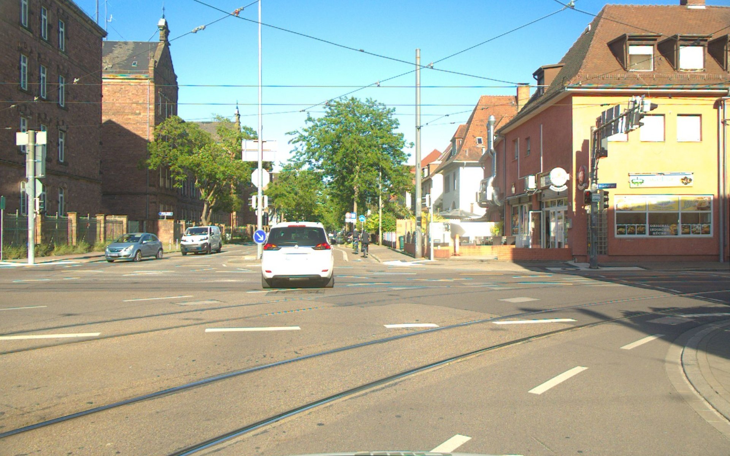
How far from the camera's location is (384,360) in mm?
7201

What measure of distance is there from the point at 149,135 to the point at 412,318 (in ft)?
201

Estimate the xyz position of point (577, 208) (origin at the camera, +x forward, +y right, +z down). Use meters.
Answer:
(27.67, 9.32, -0.68)

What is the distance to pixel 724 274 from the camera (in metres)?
21.4

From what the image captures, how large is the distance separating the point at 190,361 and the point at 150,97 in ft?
211

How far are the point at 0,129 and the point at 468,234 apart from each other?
2884 centimetres

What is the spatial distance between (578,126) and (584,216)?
153 inches

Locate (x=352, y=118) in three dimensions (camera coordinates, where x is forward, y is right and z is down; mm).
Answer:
(64846, -1958, -10640)

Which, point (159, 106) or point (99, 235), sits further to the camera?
point (159, 106)

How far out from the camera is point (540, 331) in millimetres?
9290

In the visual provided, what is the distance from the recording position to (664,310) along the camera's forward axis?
38.6 ft

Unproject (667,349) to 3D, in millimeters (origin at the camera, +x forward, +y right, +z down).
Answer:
(8010, 3864, 1556)

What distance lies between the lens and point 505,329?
946 centimetres

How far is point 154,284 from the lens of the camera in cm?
1704

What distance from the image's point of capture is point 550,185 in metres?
30.8

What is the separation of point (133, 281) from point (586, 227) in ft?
63.3

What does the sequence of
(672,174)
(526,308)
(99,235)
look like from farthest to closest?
1. (99,235)
2. (672,174)
3. (526,308)

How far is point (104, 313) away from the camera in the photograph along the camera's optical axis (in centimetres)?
1075

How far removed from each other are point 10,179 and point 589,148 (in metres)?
32.9

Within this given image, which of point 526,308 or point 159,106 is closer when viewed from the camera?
point 526,308

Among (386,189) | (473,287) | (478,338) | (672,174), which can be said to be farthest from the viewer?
(386,189)

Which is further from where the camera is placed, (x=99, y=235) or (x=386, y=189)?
(x=386, y=189)

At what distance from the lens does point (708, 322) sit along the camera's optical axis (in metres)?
10.3
